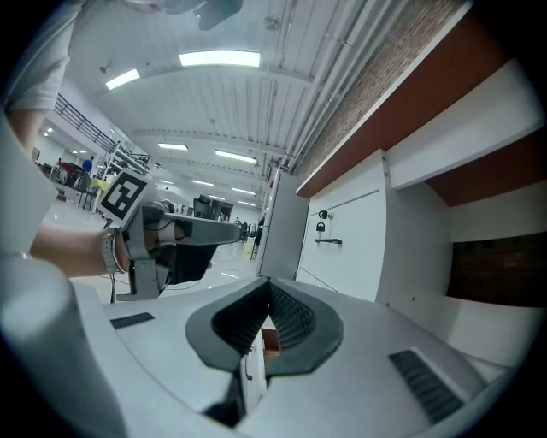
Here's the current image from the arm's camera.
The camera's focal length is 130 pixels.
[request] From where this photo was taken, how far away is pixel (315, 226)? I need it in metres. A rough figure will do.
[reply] Approx. 0.4 meters
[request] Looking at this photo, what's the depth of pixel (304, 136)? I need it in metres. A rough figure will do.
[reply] Approx. 2.2 meters
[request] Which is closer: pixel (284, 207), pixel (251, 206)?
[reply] Pixel (284, 207)
